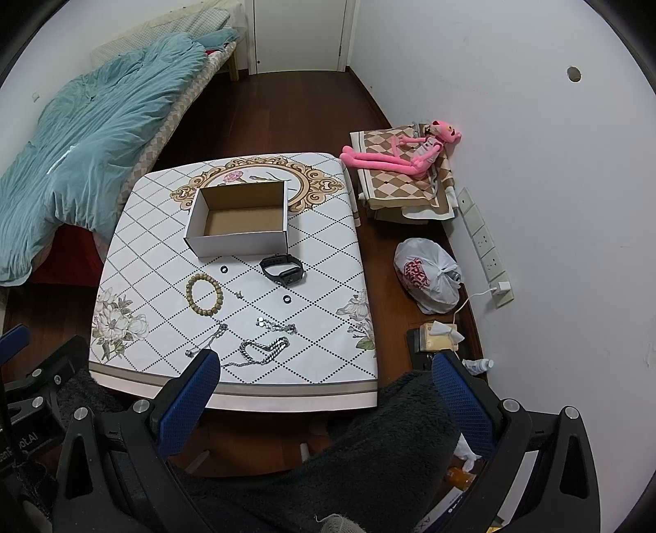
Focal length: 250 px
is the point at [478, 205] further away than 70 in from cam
No.
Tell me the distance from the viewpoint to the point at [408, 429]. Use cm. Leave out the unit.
29.6
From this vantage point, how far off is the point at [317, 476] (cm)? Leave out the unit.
27.8
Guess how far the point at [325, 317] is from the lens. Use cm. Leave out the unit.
41.2
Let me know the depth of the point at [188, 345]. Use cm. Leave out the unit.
36.9
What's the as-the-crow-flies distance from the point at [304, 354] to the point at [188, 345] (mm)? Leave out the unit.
198
